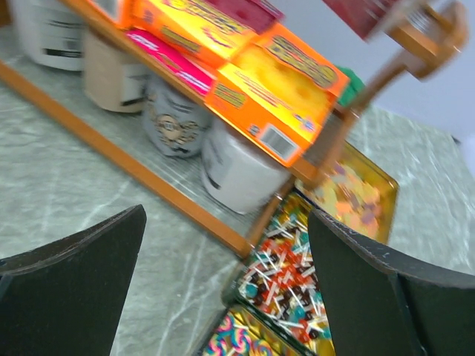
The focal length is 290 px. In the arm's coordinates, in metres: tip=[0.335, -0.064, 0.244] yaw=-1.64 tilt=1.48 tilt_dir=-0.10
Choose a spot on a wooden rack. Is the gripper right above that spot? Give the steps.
Wooden rack: at (429, 48)
Going straight down, the gripper lands at: (151, 300)
Gap right in the picture ≈ 0.128 m
Gap up in the picture ≈ 0.130 m
Picture right, in the arm's axes = (cos(yaw), sin(yaw)) = (cos(-1.64), sin(-1.64)) = (-0.069, -0.998)
Picture up, in the arm's axes = (-sin(yaw), cos(yaw)) = (0.998, -0.069)
Move = gap right · picture right + gap up · picture up = 0.128 · (-0.069, -0.998) + 0.130 · (0.998, -0.069) = (0.121, -0.137) m
Target = tip + move = (0.335, -0.064) + (0.121, -0.137) = (0.456, -0.201) m
Length of the move = √(0.121² + (-0.137)²) = 0.183 m
Lined up (within 0.02 m)? 0.183 ≥ 0.02, so no
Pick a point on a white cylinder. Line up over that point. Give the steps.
White cylinder: at (241, 177)
Going straight down, the gripper lands at: (151, 300)
Gap right in the picture ≈ 0.066 m
Gap up in the picture ≈ 0.124 m
Picture right, in the arm's axes = (cos(yaw), sin(yaw)) = (cos(-1.64), sin(-1.64)) = (-0.069, -0.998)
Picture up, in the arm's axes = (-sin(yaw), cos(yaw)) = (0.998, -0.069)
Move = gap right · picture right + gap up · picture up = 0.066 · (-0.069, -0.998) + 0.124 · (0.998, -0.069) = (0.119, -0.074) m
Target = tip + move = (0.335, -0.064) + (0.119, -0.074) = (0.454, -0.138) m
Length of the move = √(0.119² + (-0.074)²) = 0.140 m
Lined up before moving (within 0.02 m)? 0.140 ≥ 0.02, so no
